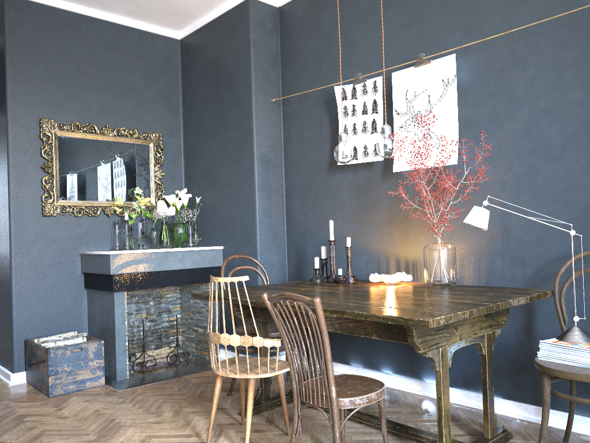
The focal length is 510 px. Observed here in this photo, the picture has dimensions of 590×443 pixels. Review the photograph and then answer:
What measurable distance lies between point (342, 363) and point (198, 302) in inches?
56.7

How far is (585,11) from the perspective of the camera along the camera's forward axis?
100 inches

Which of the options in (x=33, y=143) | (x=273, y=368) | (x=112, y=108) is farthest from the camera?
(x=112, y=108)

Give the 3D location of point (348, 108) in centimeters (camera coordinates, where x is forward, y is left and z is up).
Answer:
(358, -38, 85)

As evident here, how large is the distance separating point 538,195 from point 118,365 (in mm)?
3073

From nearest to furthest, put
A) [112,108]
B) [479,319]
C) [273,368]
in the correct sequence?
[479,319]
[273,368]
[112,108]

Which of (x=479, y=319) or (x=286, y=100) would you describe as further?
(x=286, y=100)

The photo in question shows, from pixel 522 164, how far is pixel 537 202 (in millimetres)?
224

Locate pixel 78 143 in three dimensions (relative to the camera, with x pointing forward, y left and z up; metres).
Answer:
(4.19, 1.77, 0.70)

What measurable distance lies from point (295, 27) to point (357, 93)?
101 cm

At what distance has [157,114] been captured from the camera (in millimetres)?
4699

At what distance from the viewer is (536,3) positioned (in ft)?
8.91

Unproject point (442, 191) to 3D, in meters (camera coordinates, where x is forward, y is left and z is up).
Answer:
(3.15, -0.91, 0.23)

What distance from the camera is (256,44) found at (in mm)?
4096

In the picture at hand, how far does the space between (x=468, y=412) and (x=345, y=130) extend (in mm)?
1971

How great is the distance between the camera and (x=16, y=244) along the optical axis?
12.7 feet

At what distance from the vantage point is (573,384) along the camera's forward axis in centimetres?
239

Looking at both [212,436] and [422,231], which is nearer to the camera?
[212,436]

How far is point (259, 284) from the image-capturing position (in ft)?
13.3

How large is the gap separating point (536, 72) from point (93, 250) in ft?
11.5

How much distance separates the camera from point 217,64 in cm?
442

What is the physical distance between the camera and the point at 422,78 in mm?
3135

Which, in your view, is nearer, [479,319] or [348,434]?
[479,319]
